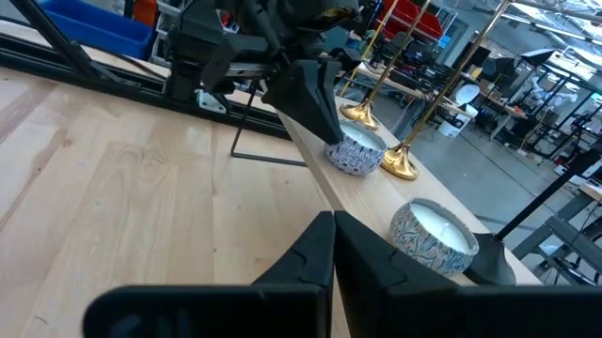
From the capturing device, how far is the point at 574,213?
2065 millimetres

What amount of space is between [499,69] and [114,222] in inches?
219.61

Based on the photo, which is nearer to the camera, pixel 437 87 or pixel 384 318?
pixel 384 318

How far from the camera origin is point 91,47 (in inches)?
23.60

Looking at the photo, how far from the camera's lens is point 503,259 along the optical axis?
25.5cm

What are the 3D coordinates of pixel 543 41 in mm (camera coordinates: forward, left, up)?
(4309, -3455, 1848)

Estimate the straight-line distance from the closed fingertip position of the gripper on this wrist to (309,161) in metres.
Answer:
0.20

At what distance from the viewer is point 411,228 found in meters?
0.21

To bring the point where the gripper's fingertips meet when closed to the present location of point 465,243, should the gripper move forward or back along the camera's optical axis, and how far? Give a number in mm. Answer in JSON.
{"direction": "forward", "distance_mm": 108}

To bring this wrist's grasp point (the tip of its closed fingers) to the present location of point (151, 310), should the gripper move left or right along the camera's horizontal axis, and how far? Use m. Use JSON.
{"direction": "left", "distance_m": 0.028}

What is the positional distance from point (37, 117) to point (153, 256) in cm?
26.3

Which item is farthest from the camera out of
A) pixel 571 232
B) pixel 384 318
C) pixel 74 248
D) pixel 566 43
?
pixel 566 43

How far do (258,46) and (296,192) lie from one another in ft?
0.99

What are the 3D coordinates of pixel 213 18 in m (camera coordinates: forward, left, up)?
(0.477, 0.141, 0.241)

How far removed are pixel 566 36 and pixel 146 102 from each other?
567.9 cm

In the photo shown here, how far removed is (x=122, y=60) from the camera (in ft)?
1.99

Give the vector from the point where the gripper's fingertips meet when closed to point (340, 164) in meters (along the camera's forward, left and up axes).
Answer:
(0.186, -0.026, 0.024)

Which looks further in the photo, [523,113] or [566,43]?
[523,113]

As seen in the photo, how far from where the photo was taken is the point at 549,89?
14.822 feet

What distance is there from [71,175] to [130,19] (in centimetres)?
215.0

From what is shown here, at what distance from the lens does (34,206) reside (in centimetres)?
29.6

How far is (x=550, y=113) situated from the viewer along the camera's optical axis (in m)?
4.64

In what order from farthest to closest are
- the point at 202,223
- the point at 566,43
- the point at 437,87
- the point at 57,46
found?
1. the point at 566,43
2. the point at 437,87
3. the point at 57,46
4. the point at 202,223

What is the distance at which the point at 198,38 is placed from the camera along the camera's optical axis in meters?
0.48

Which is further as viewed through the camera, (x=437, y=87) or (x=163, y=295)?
(x=437, y=87)

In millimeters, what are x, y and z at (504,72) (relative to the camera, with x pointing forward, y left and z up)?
(4599, -3095, 1496)

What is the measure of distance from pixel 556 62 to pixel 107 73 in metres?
5.71
